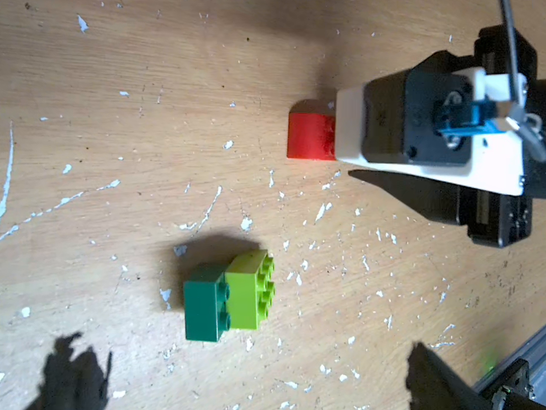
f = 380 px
How much space is there between your fingertips and the dark green brick at (x=205, y=302)?
122 millimetres.

